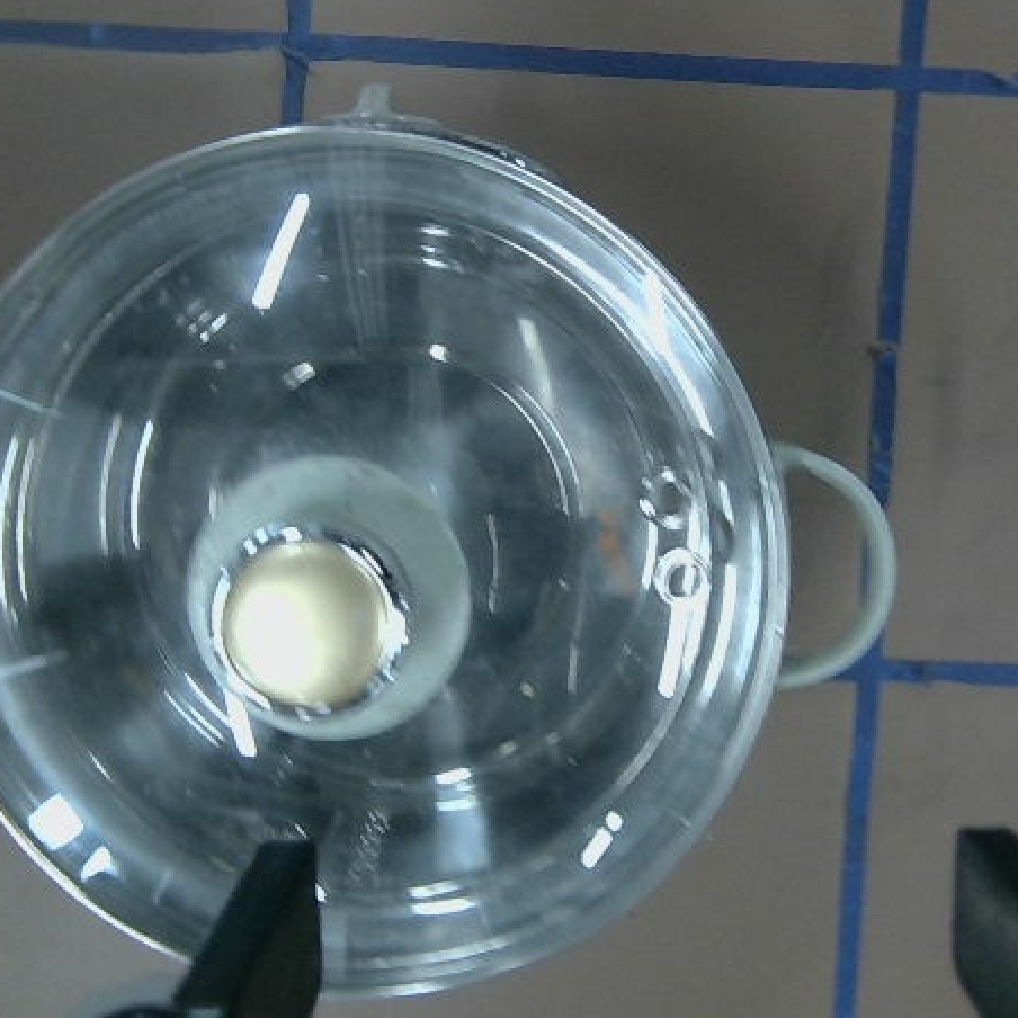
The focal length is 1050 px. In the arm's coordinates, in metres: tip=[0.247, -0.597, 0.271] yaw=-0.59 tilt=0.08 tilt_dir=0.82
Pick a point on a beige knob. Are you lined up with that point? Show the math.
Beige knob: at (309, 611)
Spot straight below the gripper: (579, 619)
Error right in the picture ≈ -0.065 m
Error up in the picture ≈ 0.026 m
Picture right, in the arm's axes = (cos(yaw), sin(yaw)) = (cos(-0.59), sin(-0.59)) = (0.831, -0.556)
Picture up, in the arm's axes = (-sin(yaw), cos(yaw)) = (0.556, 0.831)
Move = error right × picture right + error up × picture up = -0.065 × (0.831, -0.556) + 0.026 × (0.556, 0.831) = (-0.040, 0.058) m
Target = tip + move = (0.247, -0.597) + (-0.040, 0.058) = (0.207, -0.539) m
Length of the move = √((-0.040)² + 0.058²) = 0.070 m
Lined up (within 0.02 m)? 0.070 ≥ 0.02, so no
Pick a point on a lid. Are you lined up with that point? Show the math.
Lid: at (350, 512)
Spot straight below the gripper: (579, 619)
Error right in the picture ≈ -0.058 m
Error up in the picture ≈ 0.048 m
Picture right, in the arm's axes = (cos(yaw), sin(yaw)) = (cos(-0.59), sin(-0.59)) = (0.831, -0.556)
Picture up, in the arm's axes = (-sin(yaw), cos(yaw)) = (0.556, 0.831)
Move = error right × picture right + error up × picture up = -0.058 × (0.831, -0.556) + 0.048 × (0.556, 0.831) = (-0.022, 0.072) m
Target = tip + move = (0.247, -0.597) + (-0.022, 0.072) = (0.225, -0.525) m
Length of the move = √((-0.022)² + 0.072²) = 0.075 m
Lined up (within 0.02 m)? 0.075 ≥ 0.02, so no
